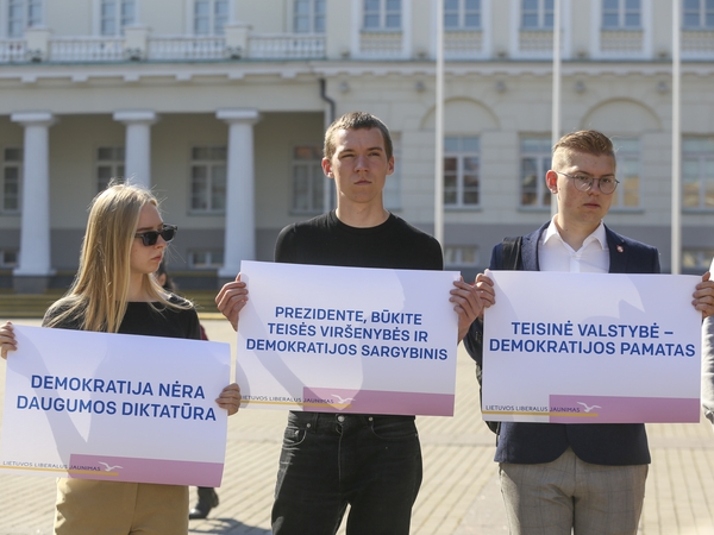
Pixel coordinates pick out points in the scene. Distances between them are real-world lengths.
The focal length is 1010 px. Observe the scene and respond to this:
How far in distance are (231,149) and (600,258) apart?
29.3m

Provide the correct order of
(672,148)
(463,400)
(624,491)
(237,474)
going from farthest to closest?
(672,148), (463,400), (237,474), (624,491)

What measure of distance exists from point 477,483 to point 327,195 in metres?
24.4

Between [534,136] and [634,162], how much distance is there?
320 centimetres

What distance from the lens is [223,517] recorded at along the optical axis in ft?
24.0

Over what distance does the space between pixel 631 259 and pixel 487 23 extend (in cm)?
2892

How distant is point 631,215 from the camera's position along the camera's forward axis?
3133 centimetres

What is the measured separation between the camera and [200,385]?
12.8ft

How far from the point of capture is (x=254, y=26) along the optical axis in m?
35.4

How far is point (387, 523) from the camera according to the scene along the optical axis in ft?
12.4

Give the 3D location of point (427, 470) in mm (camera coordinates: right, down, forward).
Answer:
(630, 1806, 8953)

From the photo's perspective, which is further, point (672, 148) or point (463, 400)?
point (672, 148)

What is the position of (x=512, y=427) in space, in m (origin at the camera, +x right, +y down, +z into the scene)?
(0.60, 0.62, 3.87)

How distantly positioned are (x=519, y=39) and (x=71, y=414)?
2932cm

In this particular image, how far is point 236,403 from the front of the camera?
12.9 feet

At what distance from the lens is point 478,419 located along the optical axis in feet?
40.0

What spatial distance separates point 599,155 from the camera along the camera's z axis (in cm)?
375

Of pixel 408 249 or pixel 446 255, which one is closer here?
pixel 408 249

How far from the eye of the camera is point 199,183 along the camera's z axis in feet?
118

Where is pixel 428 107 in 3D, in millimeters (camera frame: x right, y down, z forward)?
(2261, -5028, 31606)

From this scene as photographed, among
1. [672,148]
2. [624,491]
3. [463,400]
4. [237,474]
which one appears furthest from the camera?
[672,148]

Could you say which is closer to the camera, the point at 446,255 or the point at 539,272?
the point at 539,272

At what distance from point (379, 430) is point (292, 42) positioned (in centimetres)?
2974
